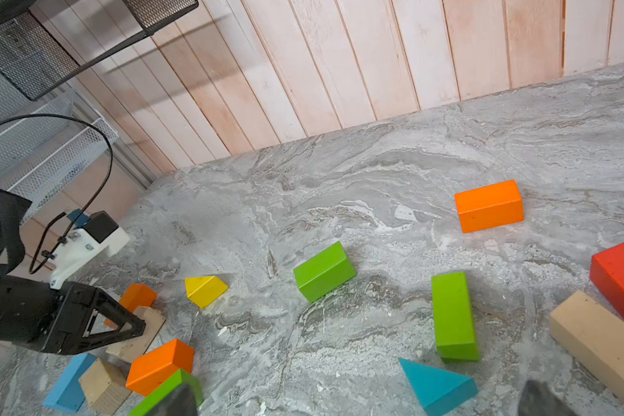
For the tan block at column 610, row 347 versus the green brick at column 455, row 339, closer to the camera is the tan block.
